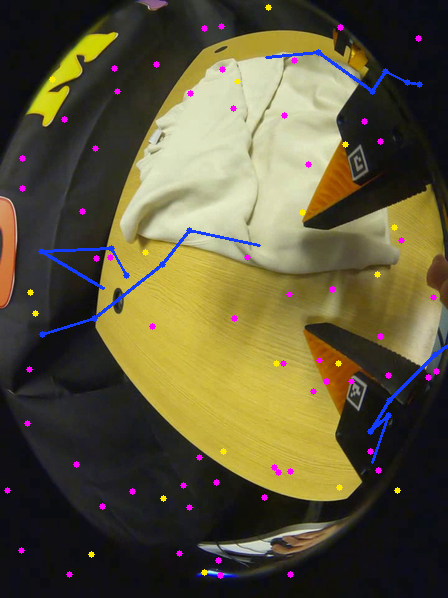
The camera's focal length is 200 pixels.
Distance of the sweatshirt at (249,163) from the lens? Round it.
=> about 19 centimetres
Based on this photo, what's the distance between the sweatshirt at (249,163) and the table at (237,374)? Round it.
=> about 24 centimetres
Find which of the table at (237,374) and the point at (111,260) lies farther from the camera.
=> the point at (111,260)
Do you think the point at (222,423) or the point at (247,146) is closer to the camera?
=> the point at (247,146)
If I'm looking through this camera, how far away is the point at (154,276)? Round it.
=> about 28 centimetres
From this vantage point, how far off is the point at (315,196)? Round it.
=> about 11 centimetres
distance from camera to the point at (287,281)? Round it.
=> about 18 centimetres
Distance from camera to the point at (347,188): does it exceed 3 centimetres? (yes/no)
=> yes
